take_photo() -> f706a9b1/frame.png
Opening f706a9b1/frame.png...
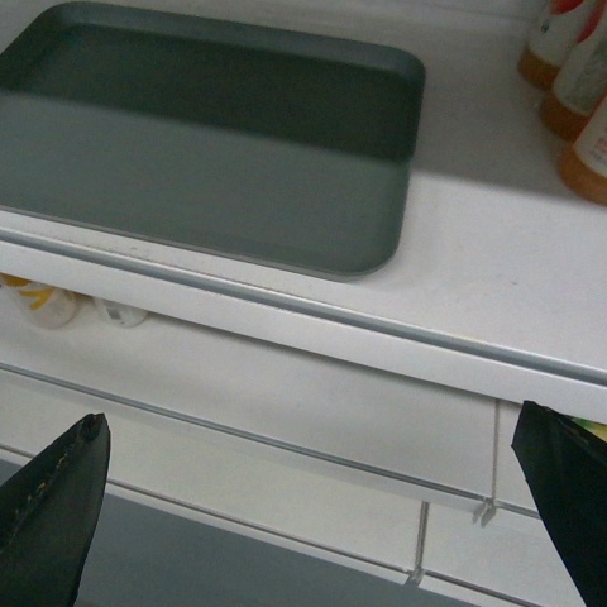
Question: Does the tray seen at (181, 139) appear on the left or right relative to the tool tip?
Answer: Left

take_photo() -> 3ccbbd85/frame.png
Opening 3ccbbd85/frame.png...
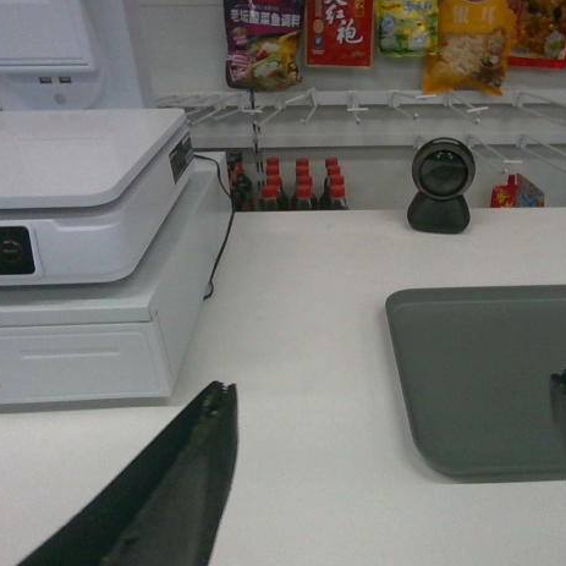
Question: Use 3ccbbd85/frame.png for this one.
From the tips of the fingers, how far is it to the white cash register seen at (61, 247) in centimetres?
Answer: 33.3 centimeters

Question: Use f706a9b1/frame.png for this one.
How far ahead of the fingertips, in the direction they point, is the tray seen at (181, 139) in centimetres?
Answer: 31.9 centimeters

